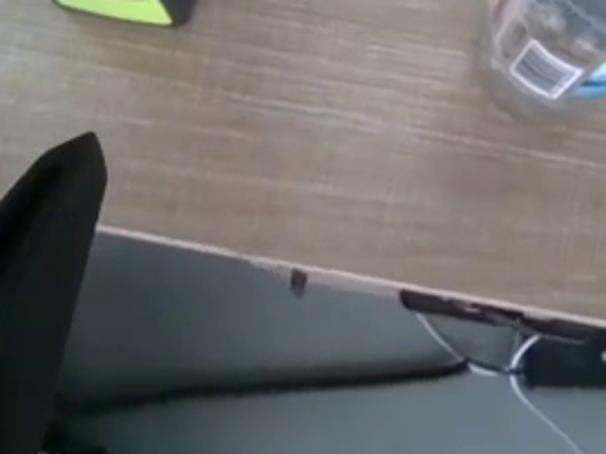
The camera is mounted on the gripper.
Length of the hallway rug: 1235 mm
For this image, determine the depth of the counter seen at (285, 81). Use a full sentence. In this image, the depth of the counter seen at (285, 81) is roughly 31.2 centimeters.
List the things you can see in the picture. A wooden surface, a clear plastic item with a barcode label, a green and black object, a black pointed shape and some cables are in view.
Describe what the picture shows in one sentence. The picture looks down on the edge of a wood-grain surface with a few items on it, with a grey area and cables below and a black pointed shape at the left.
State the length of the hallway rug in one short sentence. The hallway rug is 1235 mm long.
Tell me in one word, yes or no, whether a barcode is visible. Yes
